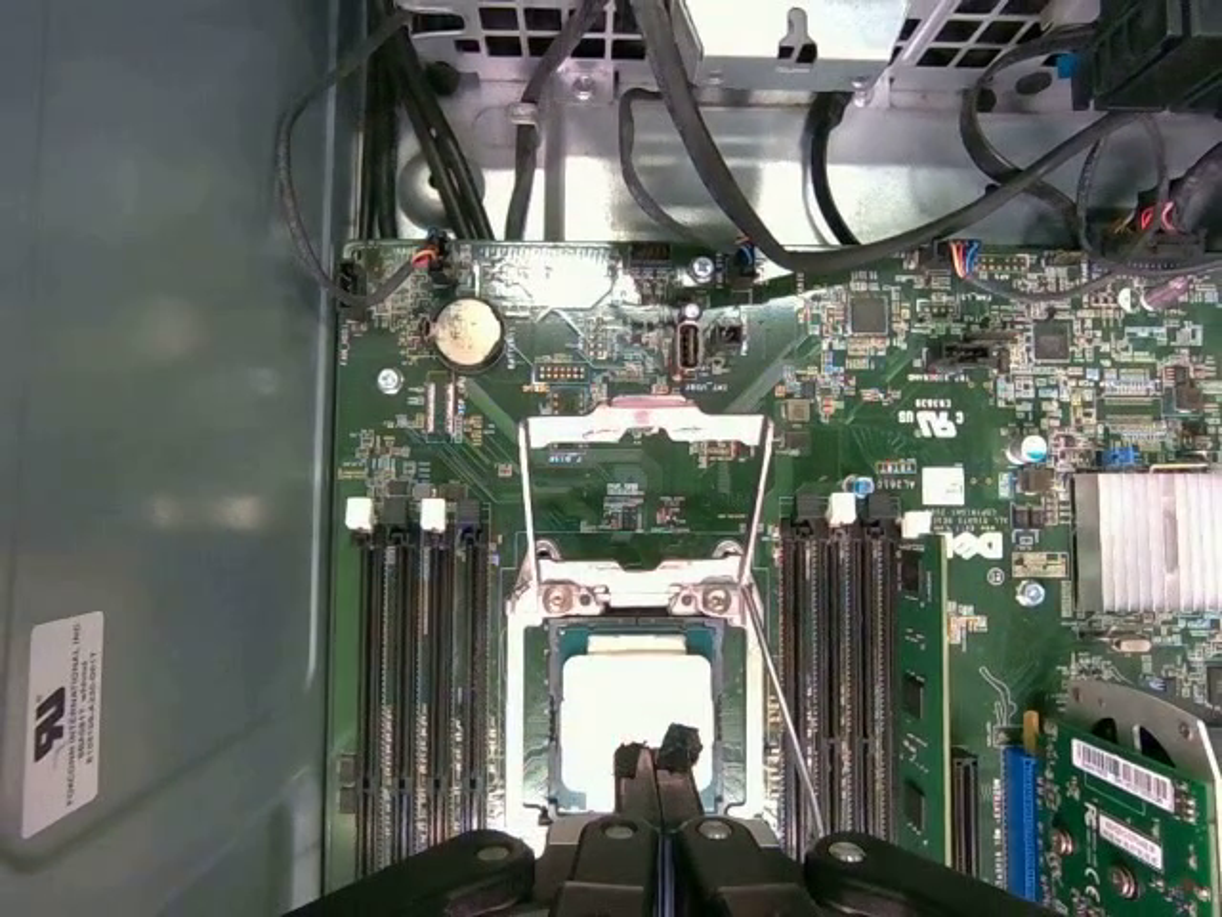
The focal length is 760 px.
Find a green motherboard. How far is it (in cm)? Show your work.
Pixel: (871, 440)
Edges: (333, 568), (1078, 582)
Span in pixels = √((1078 − 333)² + (582 − 568)²) = 745 px
True span ≈ 22.7 cm
Distance from the camera = focal length × true span / span in pixels = 760 × 22.7 / 745 = 23.2 cm
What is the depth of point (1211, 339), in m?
0.237
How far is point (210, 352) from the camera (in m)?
0.155
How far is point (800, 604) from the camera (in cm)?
22.5
